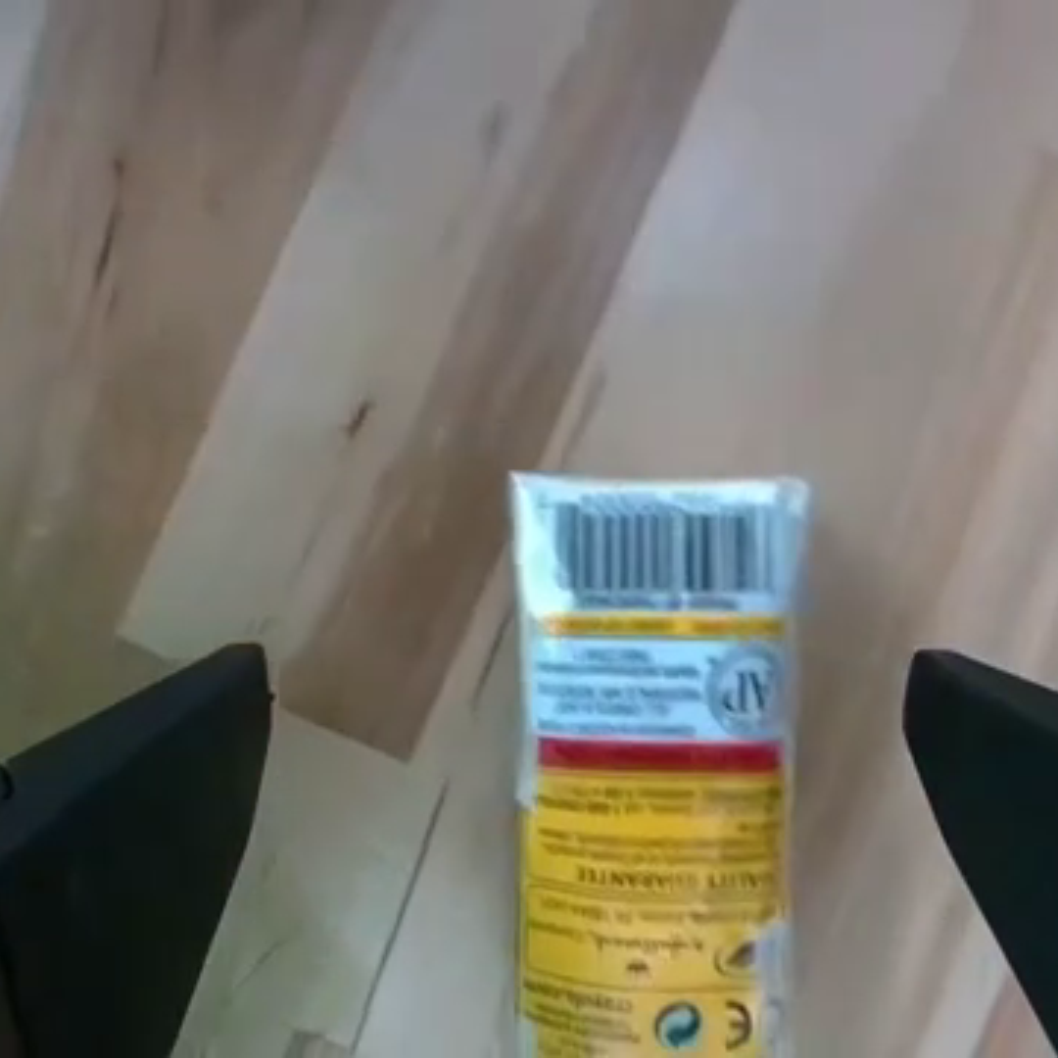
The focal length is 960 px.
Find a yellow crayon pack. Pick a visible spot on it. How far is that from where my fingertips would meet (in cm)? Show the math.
Where the fingertips would meet: at (585, 702), depth ≈ 11.0 cm
Yellow crayon pack: at (653, 771), depth ≈ 11.3 cm
Forward = object depth − fingertip depth = 11.3 − 11.0 = 0.3 cm
Right of the fingertips ≈ 0.8 cm
Down from the fingertips ≈ 0.9 cm
Total distance = √(forward² + right² + down²) = √(0.3² + 0.8² + 0.9²) = 1.2 cm
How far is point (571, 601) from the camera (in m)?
0.114
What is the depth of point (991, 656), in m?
0.130
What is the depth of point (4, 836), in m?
0.063
